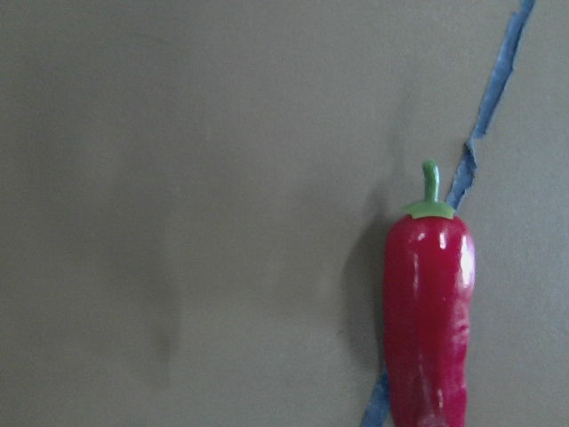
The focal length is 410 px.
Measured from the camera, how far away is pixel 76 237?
0.552 ft

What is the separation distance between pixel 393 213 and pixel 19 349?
0.546ft

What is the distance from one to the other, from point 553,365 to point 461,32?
0.160 metres

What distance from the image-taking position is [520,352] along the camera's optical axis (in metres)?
0.194

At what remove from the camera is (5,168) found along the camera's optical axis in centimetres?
16.4

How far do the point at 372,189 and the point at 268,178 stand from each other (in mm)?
46

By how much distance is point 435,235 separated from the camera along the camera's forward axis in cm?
15.7

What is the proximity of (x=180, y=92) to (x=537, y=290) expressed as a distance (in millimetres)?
183

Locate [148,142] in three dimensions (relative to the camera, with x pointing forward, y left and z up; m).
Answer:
(0.169, 0.056, 0.030)

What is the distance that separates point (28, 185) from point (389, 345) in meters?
0.160

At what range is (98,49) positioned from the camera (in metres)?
0.165

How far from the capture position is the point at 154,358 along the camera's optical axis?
17.5cm

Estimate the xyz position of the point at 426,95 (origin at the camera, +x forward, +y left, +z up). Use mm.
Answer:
(180, -62, 52)

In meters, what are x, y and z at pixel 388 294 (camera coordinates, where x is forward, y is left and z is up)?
(0.167, -0.042, -0.032)

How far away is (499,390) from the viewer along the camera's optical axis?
7.62 inches

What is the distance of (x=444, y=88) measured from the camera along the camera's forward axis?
0.594 ft

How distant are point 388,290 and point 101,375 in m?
0.124

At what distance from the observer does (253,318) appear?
7.02 inches
